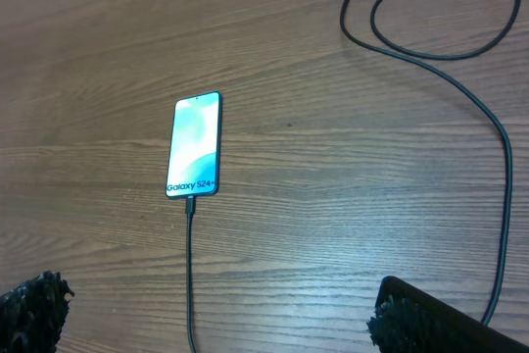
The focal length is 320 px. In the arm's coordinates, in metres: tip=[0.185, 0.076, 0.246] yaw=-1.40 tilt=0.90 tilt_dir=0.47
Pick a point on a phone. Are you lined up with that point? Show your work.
Phone: pixel (195, 135)
Where the gripper would land if lowered vertically: (314, 308)
Error right in the picture ≈ -0.140 m
Error up in the picture ≈ 0.225 m
Picture right, in the arm's axes = (cos(yaw), sin(yaw)) = (cos(-1.40), sin(-1.40)) = (0.170, -0.985)
Picture up, in the arm's axes = (-sin(yaw), cos(yaw)) = (0.985, 0.170)
Move = error right × picture right + error up × picture up = -0.140 × (0.170, -0.985) + 0.225 × (0.985, 0.170) = (0.198, 0.176) m
Goal = tip + move = (0.185, 0.076) + (0.198, 0.176) = (0.383, 0.252) m
Distance to move = √(0.198² + 0.176²) = 0.265 m
Lined up (within 0.02 m)? 0.265 ≥ 0.02, so no
